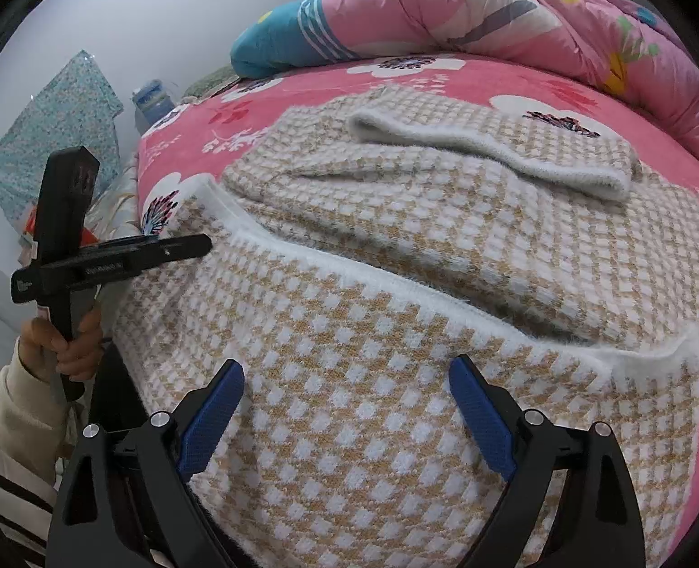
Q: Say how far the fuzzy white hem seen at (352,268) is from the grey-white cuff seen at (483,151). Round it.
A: Roughly 12 centimeters in a straight line.
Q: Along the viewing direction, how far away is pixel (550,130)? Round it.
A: That's 15 centimeters.
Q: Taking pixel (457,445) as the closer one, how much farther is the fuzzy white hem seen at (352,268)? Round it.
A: 5 centimeters.
